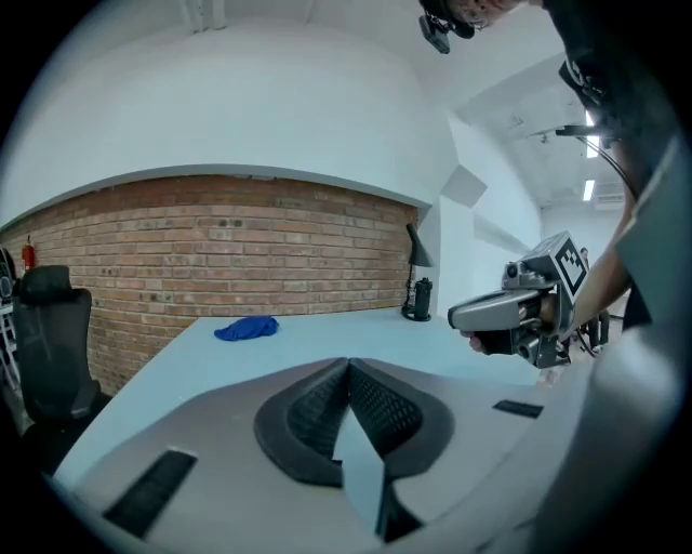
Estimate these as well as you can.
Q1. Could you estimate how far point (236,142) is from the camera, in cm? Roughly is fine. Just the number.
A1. 48

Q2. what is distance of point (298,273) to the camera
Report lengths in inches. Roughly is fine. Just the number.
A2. 30

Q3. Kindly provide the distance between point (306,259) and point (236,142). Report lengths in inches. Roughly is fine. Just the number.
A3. 24

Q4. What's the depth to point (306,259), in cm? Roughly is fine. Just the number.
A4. 78

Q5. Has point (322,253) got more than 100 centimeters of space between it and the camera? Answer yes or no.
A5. no

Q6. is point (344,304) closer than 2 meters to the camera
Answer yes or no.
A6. yes

